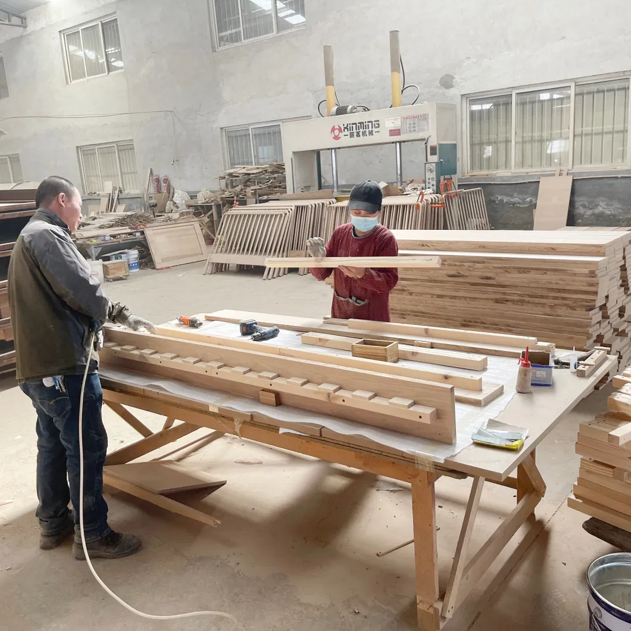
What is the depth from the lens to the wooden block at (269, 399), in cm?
226.8
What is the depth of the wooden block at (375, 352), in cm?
247.9
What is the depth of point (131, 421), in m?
3.537
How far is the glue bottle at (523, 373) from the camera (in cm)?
219.3
